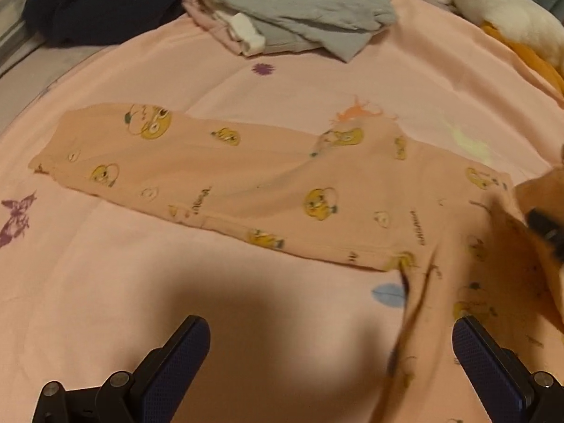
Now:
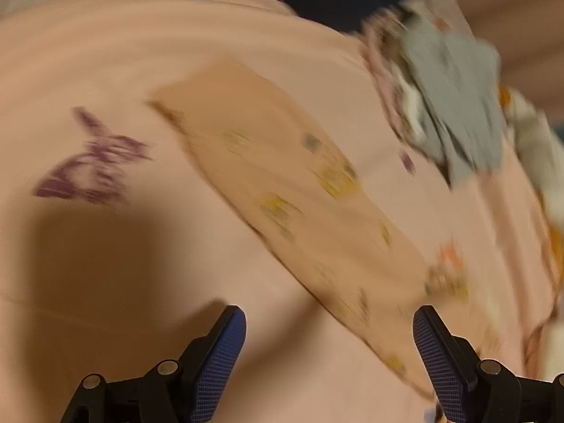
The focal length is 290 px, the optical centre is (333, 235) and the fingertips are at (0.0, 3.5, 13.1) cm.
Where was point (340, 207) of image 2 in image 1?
[162, 141]
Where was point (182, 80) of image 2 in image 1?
[45, 146]
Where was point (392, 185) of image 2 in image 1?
[237, 95]
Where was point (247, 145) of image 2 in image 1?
[81, 151]
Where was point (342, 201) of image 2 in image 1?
[160, 137]
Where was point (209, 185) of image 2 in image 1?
[66, 189]
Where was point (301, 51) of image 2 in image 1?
[126, 66]
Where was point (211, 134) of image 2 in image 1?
[60, 161]
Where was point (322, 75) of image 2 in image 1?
[147, 67]
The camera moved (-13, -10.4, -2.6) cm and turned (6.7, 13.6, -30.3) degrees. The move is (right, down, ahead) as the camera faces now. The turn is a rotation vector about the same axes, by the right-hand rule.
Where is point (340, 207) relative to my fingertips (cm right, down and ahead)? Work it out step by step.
In image 1: (162, 141)
Lens distortion: too large to triangulate
Depth by eye ≈ 19.6 cm
Right of the camera = (x - centre x) × depth / focal length = (340 - 333) × 19.6 / 290 = 0.5 cm
Down from the camera = (y - centre y) × depth / focal length = (207 - 235) × 19.6 / 290 = -1.9 cm
Offset = (right, down, depth) - fingertips = (0.5, -1.9, 19.6) - (0.0, 3.5, 13.1) = (0.5, -5.4, 6.5) cm
If I closed now, would that point be between the fingertips? no
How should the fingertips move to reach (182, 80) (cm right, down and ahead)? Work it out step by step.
In image 1: (45, 146)
Lens distortion: too large to triangulate
Depth by eye ≈ 13.7 cm
Right of the camera ≈ -9.0 cm
Down from the camera ≈ -9.2 cm
Offset = (right, down, depth) - fingertips = (-9.0, -9.2, 13.7) - (0.0, 3.5, 13.1) = (-9.0, -12.7, 0.6) cm
If I closed now, would that point be between the fingertips? no
